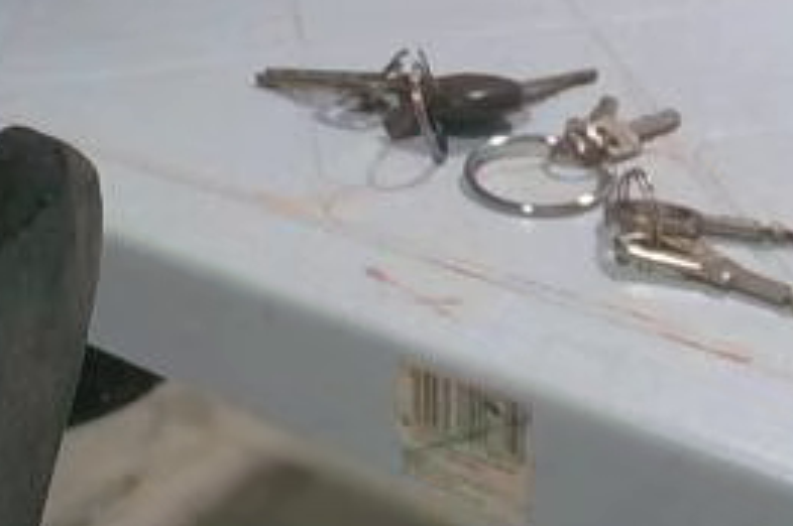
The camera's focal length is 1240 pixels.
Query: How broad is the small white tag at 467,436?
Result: approx. 0.034 metres
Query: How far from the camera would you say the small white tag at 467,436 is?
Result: approx. 0.282 metres
